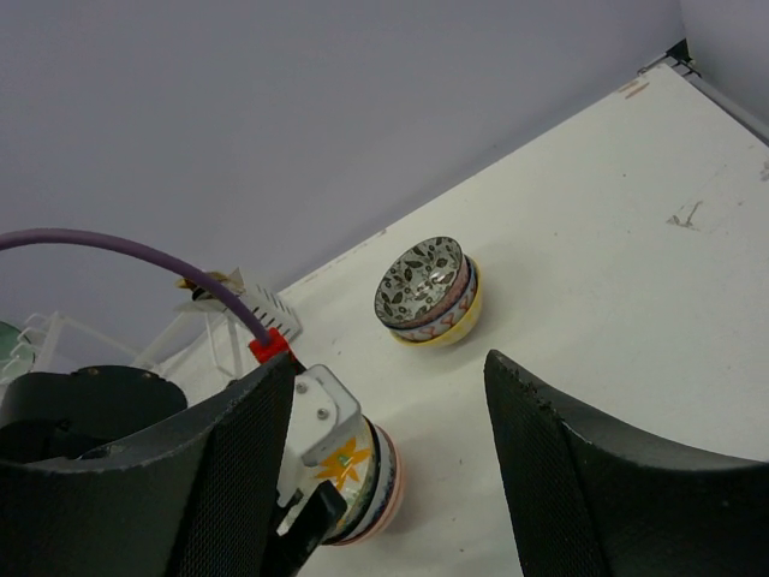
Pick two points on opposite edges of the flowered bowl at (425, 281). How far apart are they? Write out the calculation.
Actual size ~ 11.2 cm
Edge pixels: (379, 317), (461, 255)
Size in pixels = sqrt((461 - 379)**2 + (317 - 255)**2) = 103 px
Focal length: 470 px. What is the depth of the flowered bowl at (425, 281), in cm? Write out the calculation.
Distance = focal length * actual size / size in pixels = 470 * 11.2 / 103 = 51.1 cm
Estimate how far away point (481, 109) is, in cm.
65.8
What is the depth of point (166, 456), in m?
0.069
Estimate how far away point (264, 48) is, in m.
0.580
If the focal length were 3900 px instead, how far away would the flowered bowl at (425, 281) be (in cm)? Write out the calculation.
Distance = focal length * actual size / size in pixels = 3900 * 11.2 / 103 = 424.1 cm
